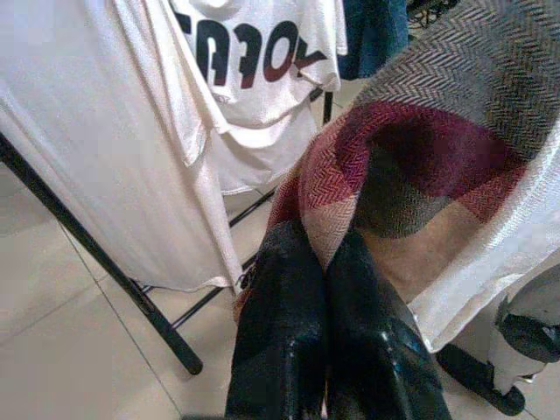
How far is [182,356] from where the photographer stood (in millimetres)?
860

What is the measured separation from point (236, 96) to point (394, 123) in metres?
0.64

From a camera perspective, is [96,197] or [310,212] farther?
[96,197]

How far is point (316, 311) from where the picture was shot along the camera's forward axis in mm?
62

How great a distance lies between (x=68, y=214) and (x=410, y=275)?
62.6 centimetres

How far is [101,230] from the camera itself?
687 mm

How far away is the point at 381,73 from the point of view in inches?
2.70

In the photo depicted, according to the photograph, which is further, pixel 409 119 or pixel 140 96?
pixel 140 96

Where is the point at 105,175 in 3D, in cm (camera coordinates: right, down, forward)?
(-29.8, -5.9, 60.0)

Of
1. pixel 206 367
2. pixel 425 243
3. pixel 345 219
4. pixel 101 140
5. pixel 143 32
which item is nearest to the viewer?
pixel 345 219

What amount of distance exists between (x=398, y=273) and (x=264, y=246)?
4.8 centimetres

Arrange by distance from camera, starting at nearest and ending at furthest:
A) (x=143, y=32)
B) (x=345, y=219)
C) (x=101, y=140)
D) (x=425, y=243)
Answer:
1. (x=345, y=219)
2. (x=425, y=243)
3. (x=143, y=32)
4. (x=101, y=140)

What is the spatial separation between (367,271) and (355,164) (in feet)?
0.07

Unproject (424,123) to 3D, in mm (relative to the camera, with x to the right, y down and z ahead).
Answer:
(28, -17, 70)

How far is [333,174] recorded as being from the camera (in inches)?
2.56

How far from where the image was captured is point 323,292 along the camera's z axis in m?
0.07

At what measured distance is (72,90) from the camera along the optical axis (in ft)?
1.56

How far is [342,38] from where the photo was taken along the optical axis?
2.056ft

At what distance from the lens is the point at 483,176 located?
83 mm

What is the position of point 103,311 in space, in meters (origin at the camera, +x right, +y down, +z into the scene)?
(-0.486, 0.274, 0.970)

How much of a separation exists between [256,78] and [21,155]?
0.39 meters
